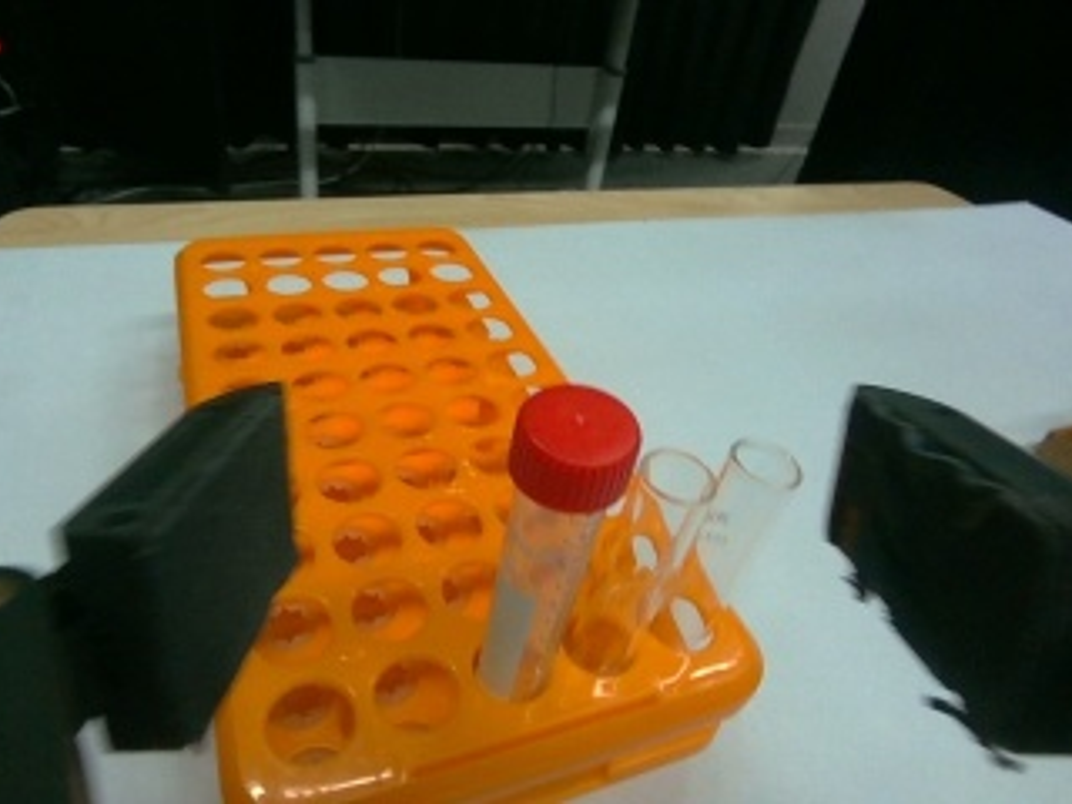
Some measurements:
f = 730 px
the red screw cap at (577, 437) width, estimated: 2.1 cm
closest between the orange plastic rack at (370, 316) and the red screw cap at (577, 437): the red screw cap
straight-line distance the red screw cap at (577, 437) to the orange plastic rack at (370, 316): 18.4 cm
